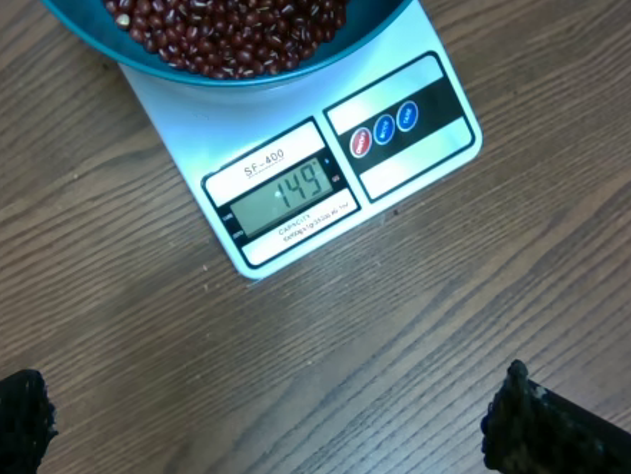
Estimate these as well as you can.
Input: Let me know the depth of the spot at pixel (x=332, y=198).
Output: That's 9.7 inches.
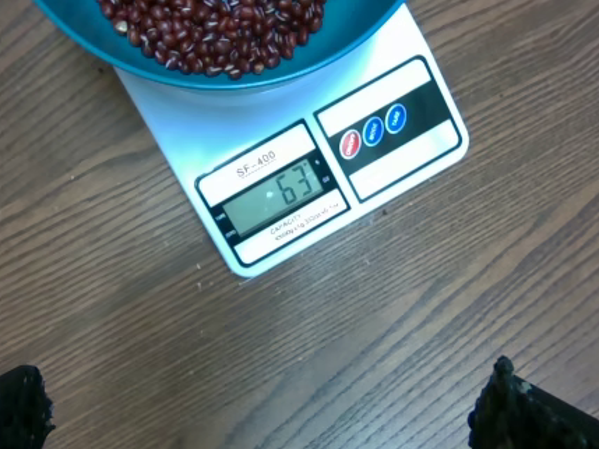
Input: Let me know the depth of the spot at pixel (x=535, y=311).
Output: That's 11.0 inches.
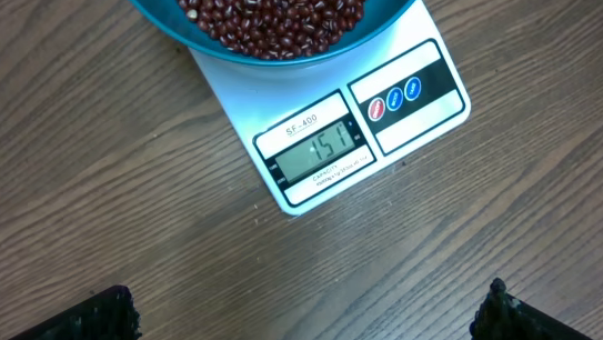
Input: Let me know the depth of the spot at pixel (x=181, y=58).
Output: That's 10.3 inches.
